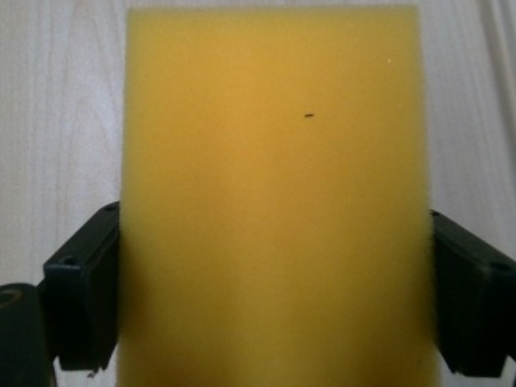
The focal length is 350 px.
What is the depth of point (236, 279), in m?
0.073
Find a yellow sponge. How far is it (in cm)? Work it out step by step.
Position in the image: (276, 273)
Edges: (121, 196), (426, 196)
Size in pixels = 426 - 121 = 305 px
True size ≈ 6.6 cm
Depth = focal length × true size / size in pixels = 350 × 6.6 / 305 = 7.6 cm
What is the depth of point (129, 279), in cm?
7.5
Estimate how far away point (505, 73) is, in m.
0.126
